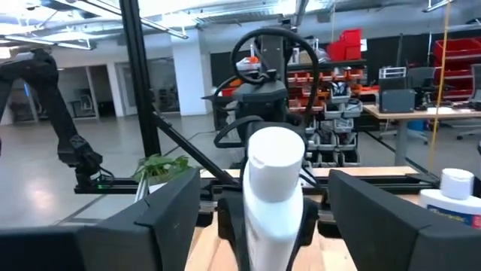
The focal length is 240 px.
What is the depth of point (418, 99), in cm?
215.1
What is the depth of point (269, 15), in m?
5.11
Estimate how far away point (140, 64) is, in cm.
62.5
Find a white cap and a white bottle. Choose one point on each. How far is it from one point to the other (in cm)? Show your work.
White cap: at (456, 178), depth ≈ 28.4 cm
White bottle: at (449, 200), depth ≈ 28.8 cm
Difference in the image plane ≈ 2.8 cm
Depth difference = 28.8 - 28.4 = 0.4 cm
Straight-line distance = √(difference in the image plane² + depth difference²) = √(2.8² + 0.4²) = 2.8 cm
